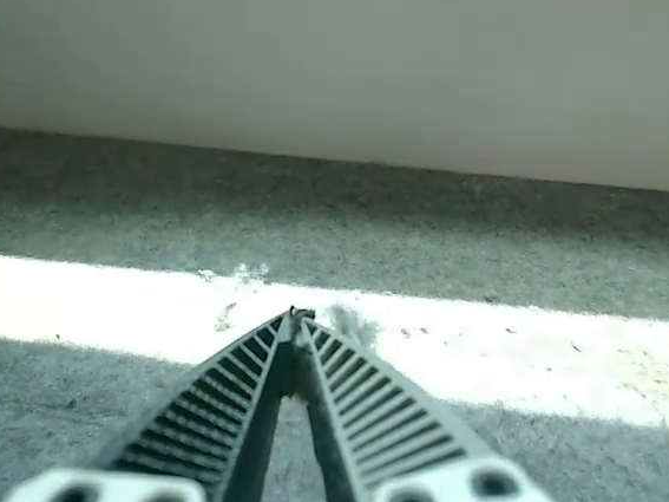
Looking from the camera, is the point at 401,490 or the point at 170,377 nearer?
the point at 401,490

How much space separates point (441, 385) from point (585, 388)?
8.9 cm

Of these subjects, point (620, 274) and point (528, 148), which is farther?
point (528, 148)

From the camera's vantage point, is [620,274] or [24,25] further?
[24,25]

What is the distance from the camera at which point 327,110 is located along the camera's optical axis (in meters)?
0.488

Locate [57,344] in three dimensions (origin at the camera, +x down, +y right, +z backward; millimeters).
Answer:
(56, -167, -320)

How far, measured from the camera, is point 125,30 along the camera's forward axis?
45.1 cm

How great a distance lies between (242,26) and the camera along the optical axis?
444mm

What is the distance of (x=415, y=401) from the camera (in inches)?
3.76

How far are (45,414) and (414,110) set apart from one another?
370mm

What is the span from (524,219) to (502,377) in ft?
0.598

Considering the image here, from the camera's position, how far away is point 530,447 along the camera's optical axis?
11.63 inches

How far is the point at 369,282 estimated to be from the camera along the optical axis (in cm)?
38.6

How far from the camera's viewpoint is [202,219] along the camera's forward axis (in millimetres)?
427

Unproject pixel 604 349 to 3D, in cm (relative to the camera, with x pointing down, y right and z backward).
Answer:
(6.4, 17.8, -35.5)

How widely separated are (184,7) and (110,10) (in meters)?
0.064

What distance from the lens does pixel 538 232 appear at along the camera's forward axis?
453mm

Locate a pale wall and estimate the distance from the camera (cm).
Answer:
[327,52], 45.4 cm
